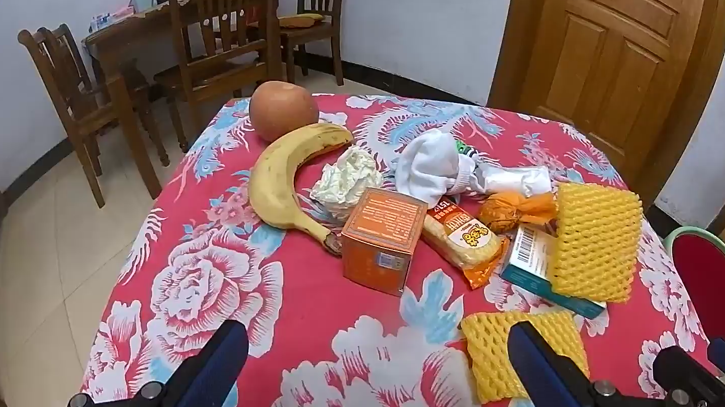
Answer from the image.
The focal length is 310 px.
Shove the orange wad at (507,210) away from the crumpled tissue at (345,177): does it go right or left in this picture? right
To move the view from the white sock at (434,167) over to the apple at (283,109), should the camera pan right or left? left
